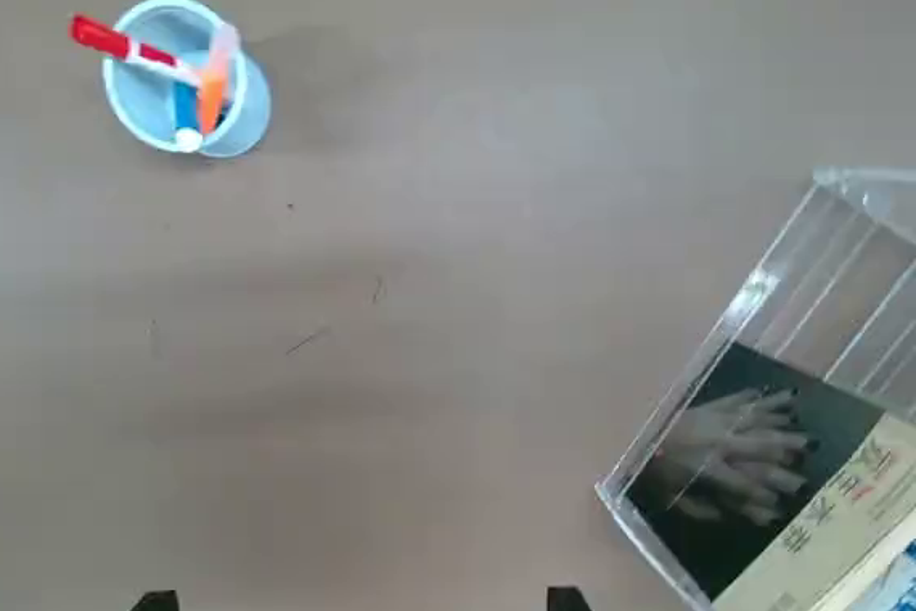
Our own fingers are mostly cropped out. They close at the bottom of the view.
The sideways correction needed to align the end effector with the book near (775, 487) is 25.9 cm to the right.
The book near (775, 487) sits 41.8 cm from the camera.
